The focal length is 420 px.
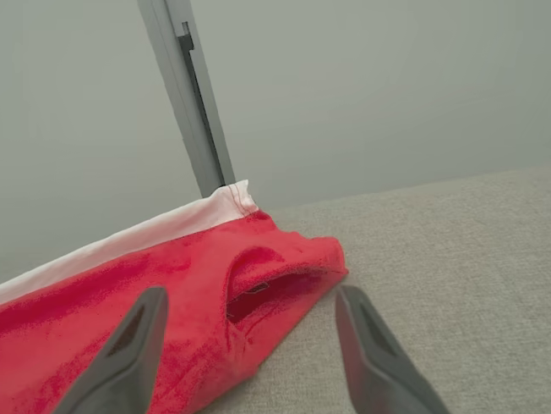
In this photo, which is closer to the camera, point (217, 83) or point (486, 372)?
point (486, 372)

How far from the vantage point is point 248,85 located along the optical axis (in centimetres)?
61.6

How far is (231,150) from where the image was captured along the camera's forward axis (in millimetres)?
663

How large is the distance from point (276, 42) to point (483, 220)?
15.74 inches

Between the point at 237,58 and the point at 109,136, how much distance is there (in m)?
0.231

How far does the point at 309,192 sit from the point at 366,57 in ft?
0.690

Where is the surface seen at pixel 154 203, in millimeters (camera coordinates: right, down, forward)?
(-207, -5, 707)

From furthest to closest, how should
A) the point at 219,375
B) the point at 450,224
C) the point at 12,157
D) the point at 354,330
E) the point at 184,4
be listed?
the point at 12,157
the point at 184,4
the point at 450,224
the point at 219,375
the point at 354,330

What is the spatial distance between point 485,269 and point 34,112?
650 mm

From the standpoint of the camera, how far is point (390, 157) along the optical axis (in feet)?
2.183

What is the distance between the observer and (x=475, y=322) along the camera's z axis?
205 millimetres

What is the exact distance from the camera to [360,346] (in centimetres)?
8.4

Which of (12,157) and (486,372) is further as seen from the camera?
(12,157)

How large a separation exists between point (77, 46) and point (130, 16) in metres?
0.089

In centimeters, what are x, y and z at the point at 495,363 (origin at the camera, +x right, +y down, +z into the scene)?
(9.6, 6.8, 18.1)

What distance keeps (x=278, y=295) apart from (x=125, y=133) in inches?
19.89

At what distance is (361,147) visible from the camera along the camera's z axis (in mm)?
659

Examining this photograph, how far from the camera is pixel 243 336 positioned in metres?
0.199

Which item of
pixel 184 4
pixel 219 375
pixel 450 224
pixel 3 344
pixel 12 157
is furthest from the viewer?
pixel 12 157

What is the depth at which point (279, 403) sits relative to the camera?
17.8cm

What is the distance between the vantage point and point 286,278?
236 millimetres

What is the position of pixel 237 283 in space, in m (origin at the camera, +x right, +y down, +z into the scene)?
(-0.019, 0.039, 0.208)

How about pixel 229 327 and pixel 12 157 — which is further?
pixel 12 157
